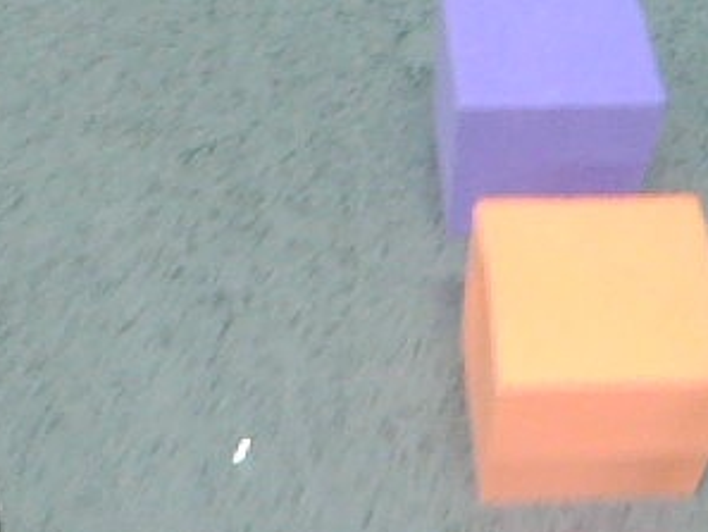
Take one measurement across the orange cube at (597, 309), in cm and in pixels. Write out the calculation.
True size: about 8.1 cm
Edges: (594, 195), (603, 496)
Apparent size = sqrt((603 - 594)^2 + (496 - 195)^2) = 301 px
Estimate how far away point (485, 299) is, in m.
0.297
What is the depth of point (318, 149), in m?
0.401
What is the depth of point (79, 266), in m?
0.367
